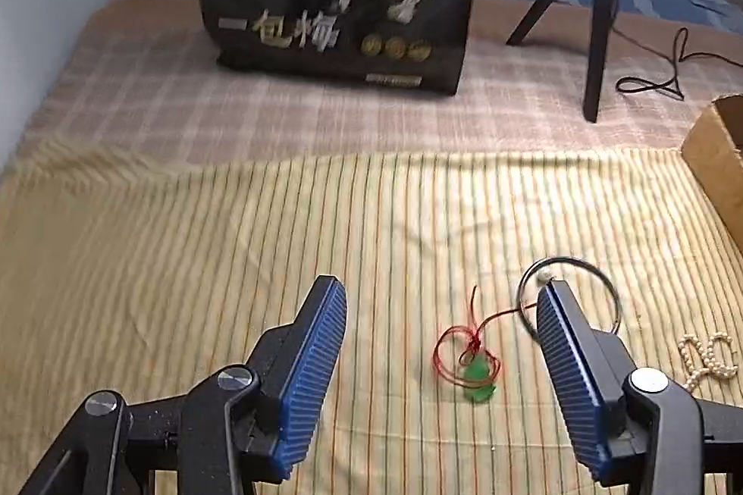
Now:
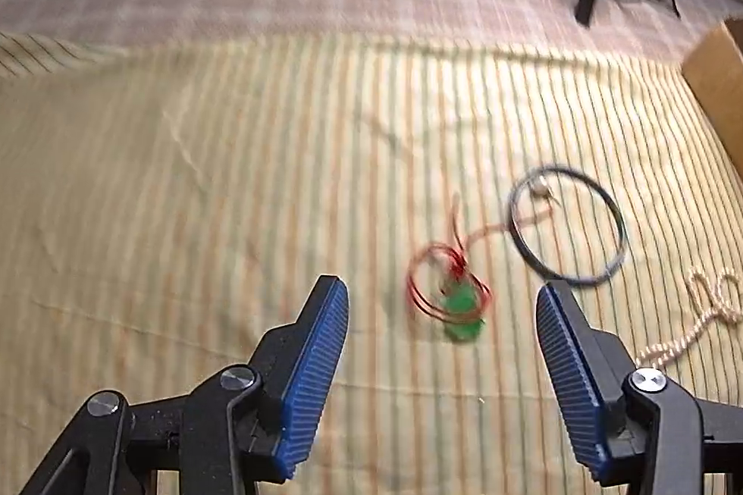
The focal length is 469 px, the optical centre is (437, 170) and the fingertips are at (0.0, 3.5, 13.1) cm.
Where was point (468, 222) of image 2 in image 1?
[484, 308]
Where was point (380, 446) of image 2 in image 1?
[411, 483]
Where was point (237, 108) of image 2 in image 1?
[292, 217]
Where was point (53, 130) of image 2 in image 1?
[135, 230]
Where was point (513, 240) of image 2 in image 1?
[521, 321]
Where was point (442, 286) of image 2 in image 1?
[461, 359]
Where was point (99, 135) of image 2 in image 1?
[178, 237]
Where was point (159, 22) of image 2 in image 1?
[221, 142]
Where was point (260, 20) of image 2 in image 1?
[307, 141]
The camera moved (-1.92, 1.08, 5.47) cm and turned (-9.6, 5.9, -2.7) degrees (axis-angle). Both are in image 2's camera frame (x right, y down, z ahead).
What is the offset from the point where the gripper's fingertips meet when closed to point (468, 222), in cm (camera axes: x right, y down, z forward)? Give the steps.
Same point in image 1: (484, 308)
Lens distortion: small
Without the rotation = (484, 308) rotated by (9.6, -5.9, 2.7) degrees = (430, 226)
Shift in x = 430 - 468 = -38 px
Pixels from centre = 430 - 437 = -7 px
Depth = (focal length * move right - pixels from centre * move ahead) / shift = (469 * (-1.92) - (-7) * 5.47) / (-38) = (-900.48 - (-38.29)) / (-38) = -862.19 / (-38) = 22.7 cm
Right of the camera = (x - centre x) * depth / focal length = (468 - 437) * 22.7 / 469 = 1.5 cm
Down from the camera = (y - centre y) * depth / focal length = (222 - 170) * 22.7 / 469 = 2.5 cm
Offset = (right, down, depth) - fingertips = (1.5, 2.5, 22.7) - (0.0, 3.5, 13.1) = (1.5, -1.0, 9.6) cm
Between the fingers? no
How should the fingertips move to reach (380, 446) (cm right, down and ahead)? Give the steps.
Same point in image 1: (411, 483)
Lens distortion: too large to triangulate
Estimated depth ~ 16.6 cm
Right of the camera ~ -2.3 cm
Down from the camera ~ 11.2 cm
Offset = (right, down, depth) - fingertips = (-2.3, 11.2, 16.6) - (0.0, 3.5, 13.1) = (-2.3, 7.7, 3.5) cm
Between the fingers? no
